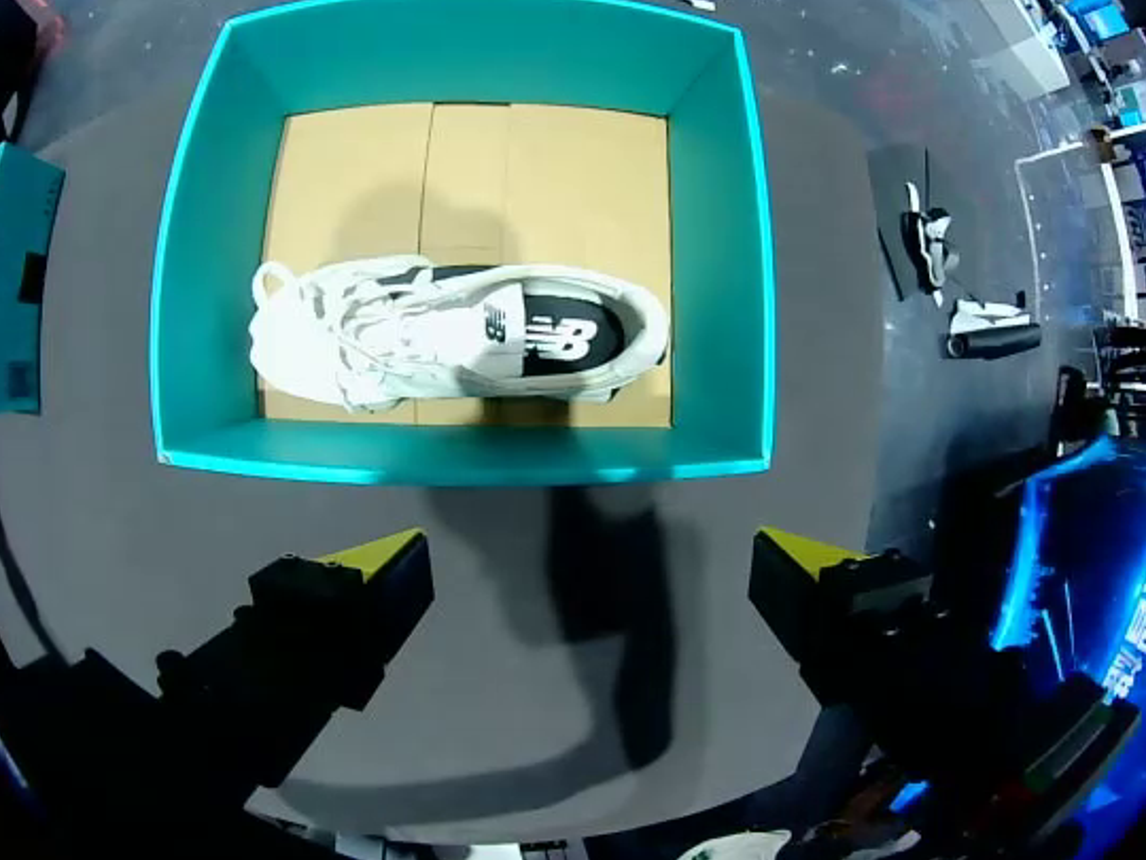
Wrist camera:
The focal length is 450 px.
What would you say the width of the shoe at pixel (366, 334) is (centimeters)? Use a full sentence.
From the image, the width of the shoe at pixel (366, 334) is estimated at 7.3 centimeters.
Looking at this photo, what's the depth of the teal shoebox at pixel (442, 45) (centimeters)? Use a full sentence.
The distance between the lens and the teal shoebox at pixel (442, 45) is 24.7 centimeters.
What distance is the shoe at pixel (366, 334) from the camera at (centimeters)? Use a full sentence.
The range from the camera to the shoe at pixel (366, 334) is 24.6 centimeters.
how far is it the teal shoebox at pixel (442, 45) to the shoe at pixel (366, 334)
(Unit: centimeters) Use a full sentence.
The Euclidean distance from the teal shoebox at pixel (442, 45) to the shoe at pixel (366, 334) measures 21.5 centimeters.
